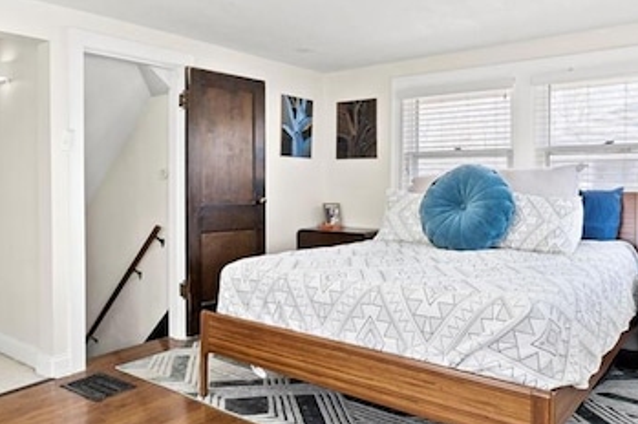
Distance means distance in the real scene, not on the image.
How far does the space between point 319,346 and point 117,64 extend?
9.59 ft

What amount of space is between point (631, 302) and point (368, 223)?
247cm

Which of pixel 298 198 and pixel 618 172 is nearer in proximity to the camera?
pixel 618 172

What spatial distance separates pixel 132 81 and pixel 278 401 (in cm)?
282

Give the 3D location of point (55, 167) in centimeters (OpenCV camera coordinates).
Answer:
(-164, -28, 335)

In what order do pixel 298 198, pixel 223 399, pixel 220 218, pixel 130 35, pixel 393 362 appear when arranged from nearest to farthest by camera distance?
pixel 393 362 < pixel 223 399 < pixel 130 35 < pixel 220 218 < pixel 298 198

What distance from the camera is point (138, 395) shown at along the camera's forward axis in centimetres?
312

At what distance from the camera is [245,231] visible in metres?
4.67

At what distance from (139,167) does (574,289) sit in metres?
3.50

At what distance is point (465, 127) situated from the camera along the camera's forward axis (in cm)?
473

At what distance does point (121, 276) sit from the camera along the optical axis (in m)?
4.96

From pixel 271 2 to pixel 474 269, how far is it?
6.36 feet

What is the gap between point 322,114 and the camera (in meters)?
5.53

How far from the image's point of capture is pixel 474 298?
224 cm

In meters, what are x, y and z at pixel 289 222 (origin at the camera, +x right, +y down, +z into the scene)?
(-0.29, 0.09, 5.20)

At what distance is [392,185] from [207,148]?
175 cm

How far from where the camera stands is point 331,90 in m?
5.50

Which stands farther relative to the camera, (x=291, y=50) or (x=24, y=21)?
(x=291, y=50)

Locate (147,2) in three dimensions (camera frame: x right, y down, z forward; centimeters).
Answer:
(-104, -127, 327)

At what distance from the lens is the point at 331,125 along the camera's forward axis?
18.1 feet

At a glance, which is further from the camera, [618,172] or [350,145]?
[350,145]

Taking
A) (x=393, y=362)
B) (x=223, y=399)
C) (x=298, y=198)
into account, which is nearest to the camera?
(x=393, y=362)

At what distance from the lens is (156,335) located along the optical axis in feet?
15.6
